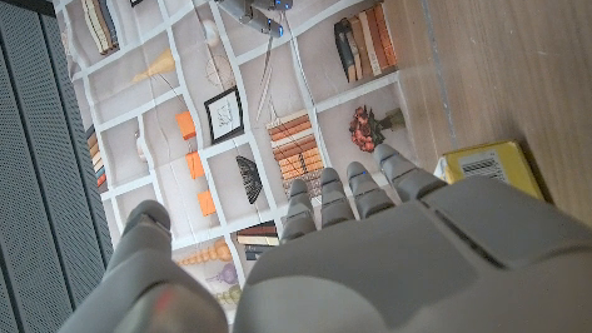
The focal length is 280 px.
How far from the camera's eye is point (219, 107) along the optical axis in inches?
26.88

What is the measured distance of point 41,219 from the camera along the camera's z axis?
1232 mm

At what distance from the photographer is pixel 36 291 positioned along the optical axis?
1175mm

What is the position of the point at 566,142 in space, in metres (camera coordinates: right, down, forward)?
(0.142, -0.012, 0.149)

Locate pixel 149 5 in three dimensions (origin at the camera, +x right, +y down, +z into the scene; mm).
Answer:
(-378, -382, 692)

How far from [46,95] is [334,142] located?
151.9 cm

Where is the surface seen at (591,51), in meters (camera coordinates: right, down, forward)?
(0.127, -0.046, 0.120)

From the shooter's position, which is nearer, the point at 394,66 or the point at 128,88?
the point at 394,66

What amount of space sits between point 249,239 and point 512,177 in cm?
59.2

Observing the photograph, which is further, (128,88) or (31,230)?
(31,230)

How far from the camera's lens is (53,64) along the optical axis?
1395 mm

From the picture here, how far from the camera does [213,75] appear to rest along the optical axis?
0.671 meters

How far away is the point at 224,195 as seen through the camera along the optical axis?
69.9 centimetres

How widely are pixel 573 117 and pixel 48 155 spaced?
5.735 ft

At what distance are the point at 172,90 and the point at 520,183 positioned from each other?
71.7 cm

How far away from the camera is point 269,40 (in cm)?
63.5

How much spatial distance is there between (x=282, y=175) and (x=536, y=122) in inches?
20.59

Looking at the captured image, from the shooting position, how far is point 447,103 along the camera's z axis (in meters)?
0.322

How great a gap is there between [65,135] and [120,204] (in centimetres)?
94.7

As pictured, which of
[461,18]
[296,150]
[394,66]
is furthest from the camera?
[296,150]

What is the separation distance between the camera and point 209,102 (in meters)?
0.687

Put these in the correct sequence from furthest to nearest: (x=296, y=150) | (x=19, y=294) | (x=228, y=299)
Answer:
(x=19, y=294) → (x=228, y=299) → (x=296, y=150)

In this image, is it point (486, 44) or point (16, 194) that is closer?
point (486, 44)
